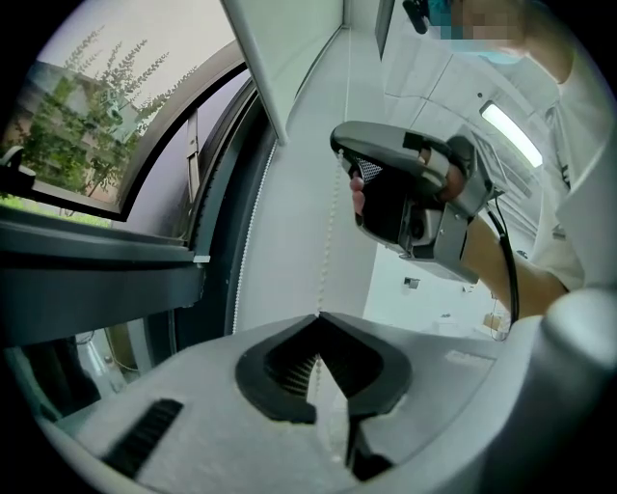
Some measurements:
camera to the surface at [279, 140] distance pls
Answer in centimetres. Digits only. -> 27
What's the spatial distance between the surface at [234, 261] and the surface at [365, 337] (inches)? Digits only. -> 9
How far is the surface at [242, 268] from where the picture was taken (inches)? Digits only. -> 10
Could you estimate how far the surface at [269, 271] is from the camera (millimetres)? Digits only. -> 254
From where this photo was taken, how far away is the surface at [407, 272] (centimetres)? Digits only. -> 164
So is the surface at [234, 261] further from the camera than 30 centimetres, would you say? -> Nope.
